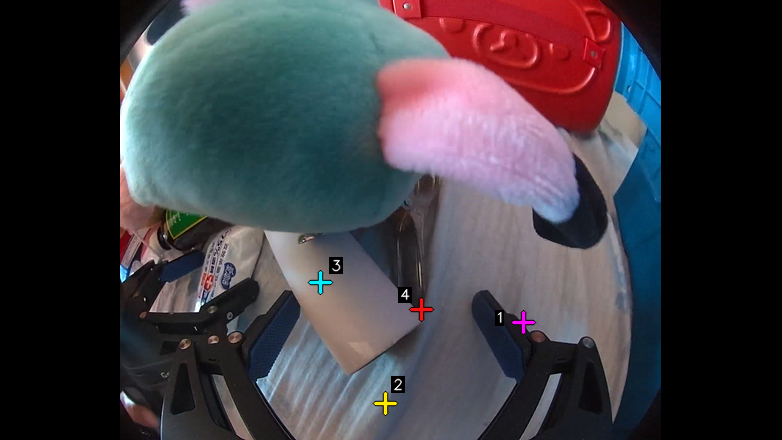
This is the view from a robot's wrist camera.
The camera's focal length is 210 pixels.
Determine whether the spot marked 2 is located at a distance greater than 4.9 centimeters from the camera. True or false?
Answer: True.
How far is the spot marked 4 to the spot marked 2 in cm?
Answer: 5.8 centimeters.
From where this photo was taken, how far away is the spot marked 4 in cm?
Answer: 10.5 centimeters.
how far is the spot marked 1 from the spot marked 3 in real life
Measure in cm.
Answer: 10.8 centimeters.
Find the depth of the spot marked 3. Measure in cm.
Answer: 8.5 centimeters.
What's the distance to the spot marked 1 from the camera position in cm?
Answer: 8.9 centimeters.
